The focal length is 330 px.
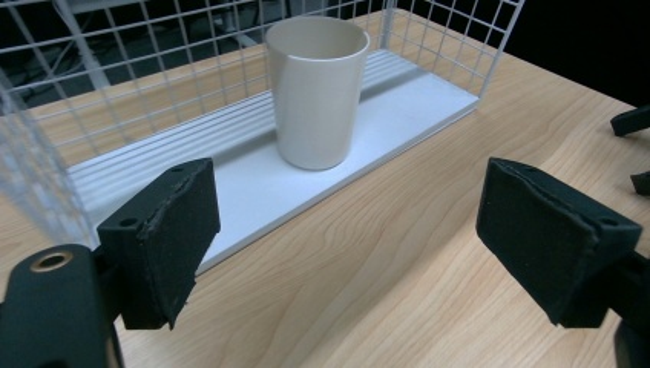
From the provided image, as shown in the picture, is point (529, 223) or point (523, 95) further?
point (523, 95)

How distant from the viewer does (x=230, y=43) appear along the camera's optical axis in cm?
194.2

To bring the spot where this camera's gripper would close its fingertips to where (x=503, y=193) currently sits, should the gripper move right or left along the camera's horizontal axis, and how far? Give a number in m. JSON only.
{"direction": "right", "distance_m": 0.039}

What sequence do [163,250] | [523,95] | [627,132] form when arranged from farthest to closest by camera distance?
[523,95], [627,132], [163,250]

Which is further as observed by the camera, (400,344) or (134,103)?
(134,103)

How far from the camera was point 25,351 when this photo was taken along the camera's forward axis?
4.6 cm

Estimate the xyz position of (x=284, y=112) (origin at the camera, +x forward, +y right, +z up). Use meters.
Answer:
(0.247, -0.030, 0.053)

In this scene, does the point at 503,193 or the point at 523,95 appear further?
the point at 523,95

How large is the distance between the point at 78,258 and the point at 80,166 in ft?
0.881

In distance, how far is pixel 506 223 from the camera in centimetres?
8.9

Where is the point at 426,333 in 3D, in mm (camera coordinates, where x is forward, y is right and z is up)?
(213, 65, -96)

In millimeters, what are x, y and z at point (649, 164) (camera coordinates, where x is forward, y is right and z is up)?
(339, 332, 20)

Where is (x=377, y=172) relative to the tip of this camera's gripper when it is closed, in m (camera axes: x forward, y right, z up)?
(0.201, 0.039, 0.013)

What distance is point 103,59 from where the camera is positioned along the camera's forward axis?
1.786 metres

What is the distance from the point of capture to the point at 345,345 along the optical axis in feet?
0.673

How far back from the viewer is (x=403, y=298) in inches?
8.99

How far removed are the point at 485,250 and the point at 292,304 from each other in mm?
154

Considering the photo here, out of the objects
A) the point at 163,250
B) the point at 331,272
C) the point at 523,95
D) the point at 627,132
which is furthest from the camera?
the point at 523,95

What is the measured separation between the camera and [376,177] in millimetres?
308

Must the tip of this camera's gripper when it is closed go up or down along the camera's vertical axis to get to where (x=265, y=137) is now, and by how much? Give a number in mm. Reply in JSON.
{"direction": "up", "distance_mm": 46}

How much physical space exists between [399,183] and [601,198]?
0.187 metres

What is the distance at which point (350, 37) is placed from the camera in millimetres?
251

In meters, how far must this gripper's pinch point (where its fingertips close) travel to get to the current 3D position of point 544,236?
0.055

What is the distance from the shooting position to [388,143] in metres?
0.316

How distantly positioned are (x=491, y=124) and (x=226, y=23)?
210.0 centimetres

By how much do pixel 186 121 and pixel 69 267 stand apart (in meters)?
0.288

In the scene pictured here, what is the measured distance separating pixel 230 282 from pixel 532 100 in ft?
1.352
